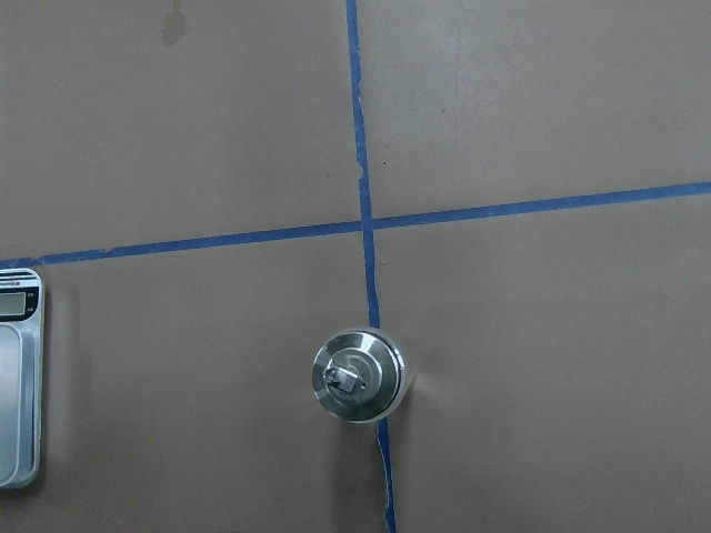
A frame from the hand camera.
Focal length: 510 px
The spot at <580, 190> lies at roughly 18 in from the camera.
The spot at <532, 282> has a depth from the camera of 18 in.
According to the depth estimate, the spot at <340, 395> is 11 in from the camera.
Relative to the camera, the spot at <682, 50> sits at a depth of 18 in.
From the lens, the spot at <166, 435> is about 19 in away.
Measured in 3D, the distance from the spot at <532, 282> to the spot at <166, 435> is 14 in.
